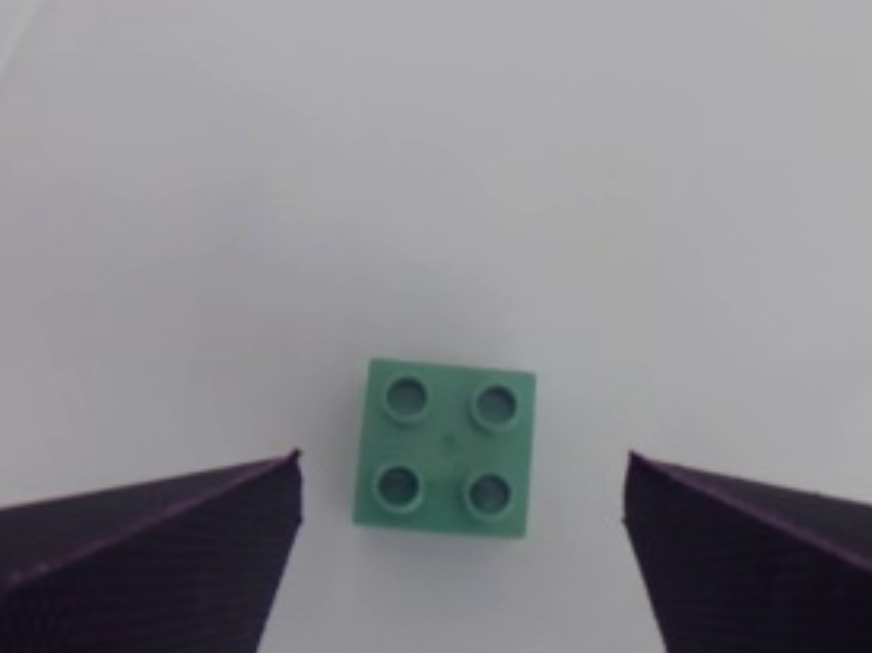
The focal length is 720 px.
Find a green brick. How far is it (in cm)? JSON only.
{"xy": [448, 451], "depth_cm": 12.9}
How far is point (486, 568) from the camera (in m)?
0.138
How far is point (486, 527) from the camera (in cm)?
12.7
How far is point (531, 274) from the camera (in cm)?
15.9
